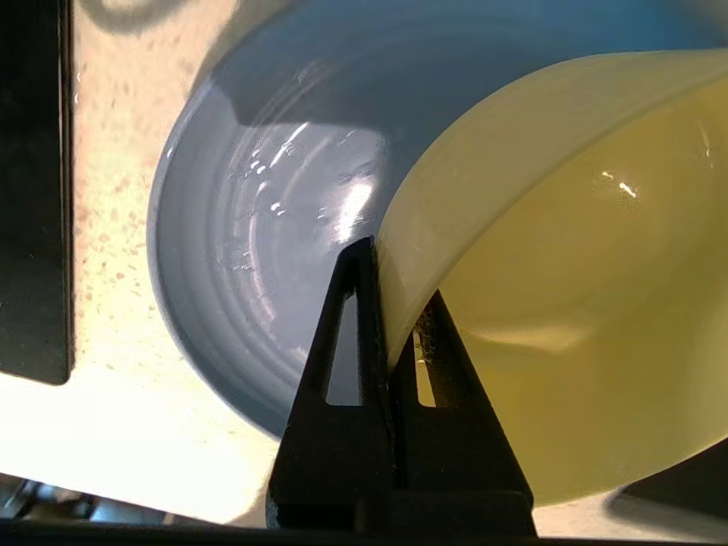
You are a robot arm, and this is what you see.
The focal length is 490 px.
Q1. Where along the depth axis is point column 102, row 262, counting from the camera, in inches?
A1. ~7.4 inches.

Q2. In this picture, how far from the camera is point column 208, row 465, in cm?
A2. ~23.9 centimetres.

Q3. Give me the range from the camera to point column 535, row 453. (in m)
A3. ~0.155 metres.

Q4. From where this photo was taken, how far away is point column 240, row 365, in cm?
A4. ~18.9 centimetres.

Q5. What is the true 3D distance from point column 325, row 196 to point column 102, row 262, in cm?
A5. ~9.4 centimetres.

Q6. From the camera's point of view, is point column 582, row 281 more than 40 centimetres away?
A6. No.

